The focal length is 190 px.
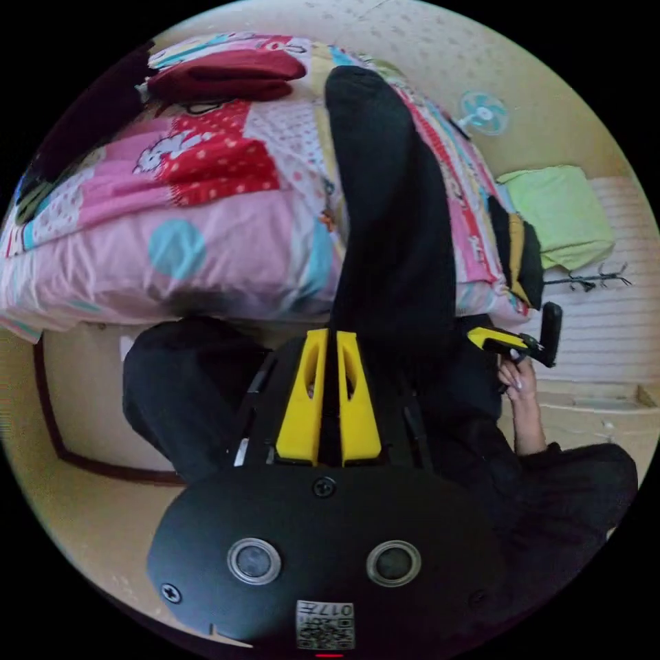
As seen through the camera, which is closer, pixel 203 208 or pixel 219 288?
pixel 203 208

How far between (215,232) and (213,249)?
0.02 meters

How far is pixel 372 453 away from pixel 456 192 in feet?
2.23

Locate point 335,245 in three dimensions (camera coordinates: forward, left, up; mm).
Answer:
(204, -3, 104)

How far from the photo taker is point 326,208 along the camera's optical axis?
17.1 cm

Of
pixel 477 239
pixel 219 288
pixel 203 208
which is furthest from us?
pixel 477 239

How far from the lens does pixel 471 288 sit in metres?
0.37

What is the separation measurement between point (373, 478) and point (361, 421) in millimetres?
25

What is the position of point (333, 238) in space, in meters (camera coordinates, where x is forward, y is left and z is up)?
(0.196, -0.001, 0.108)

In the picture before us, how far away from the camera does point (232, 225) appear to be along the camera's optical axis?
0.505ft

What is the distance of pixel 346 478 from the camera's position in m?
0.05

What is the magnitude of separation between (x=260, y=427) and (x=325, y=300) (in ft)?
0.70

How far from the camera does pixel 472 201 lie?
0.47 metres

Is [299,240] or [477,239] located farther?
[477,239]

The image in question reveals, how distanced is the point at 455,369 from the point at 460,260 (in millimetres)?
255

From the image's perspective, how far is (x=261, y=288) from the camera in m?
0.21

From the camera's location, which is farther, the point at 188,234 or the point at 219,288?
the point at 219,288

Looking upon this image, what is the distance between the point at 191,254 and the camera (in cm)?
14.8

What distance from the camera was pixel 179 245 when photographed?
139 millimetres

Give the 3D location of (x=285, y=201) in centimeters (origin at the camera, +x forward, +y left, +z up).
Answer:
(17.1, 4.9, 14.2)

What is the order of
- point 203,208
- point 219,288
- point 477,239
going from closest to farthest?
point 203,208, point 219,288, point 477,239

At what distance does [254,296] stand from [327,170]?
0.634ft

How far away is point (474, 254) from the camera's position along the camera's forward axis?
0.38 m
